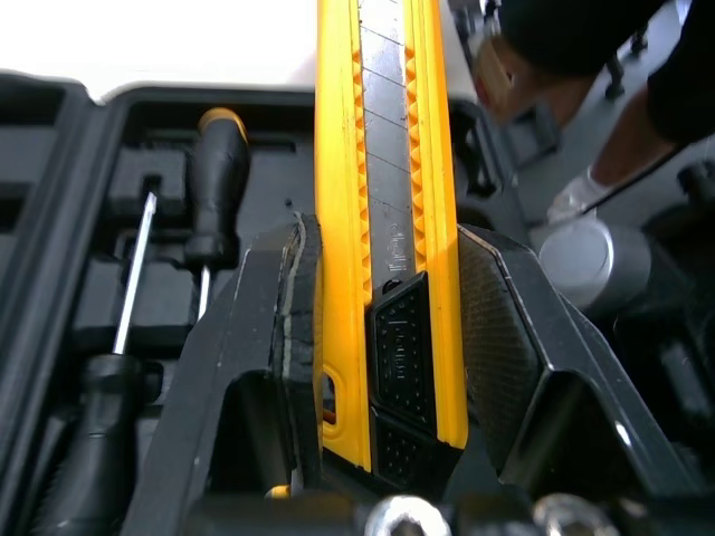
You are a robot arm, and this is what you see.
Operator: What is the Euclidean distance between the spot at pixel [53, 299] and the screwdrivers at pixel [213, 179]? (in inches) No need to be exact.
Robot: Roughly 3 in.
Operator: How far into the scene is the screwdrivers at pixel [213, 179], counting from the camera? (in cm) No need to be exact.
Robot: Roughly 18 cm.
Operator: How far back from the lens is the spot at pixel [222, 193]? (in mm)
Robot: Roughly 181 mm.
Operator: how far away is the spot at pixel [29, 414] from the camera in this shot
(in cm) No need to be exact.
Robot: Roughly 13 cm.
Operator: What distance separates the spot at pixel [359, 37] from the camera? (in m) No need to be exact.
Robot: Roughly 0.10 m.
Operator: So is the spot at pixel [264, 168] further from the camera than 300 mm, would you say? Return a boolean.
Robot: False
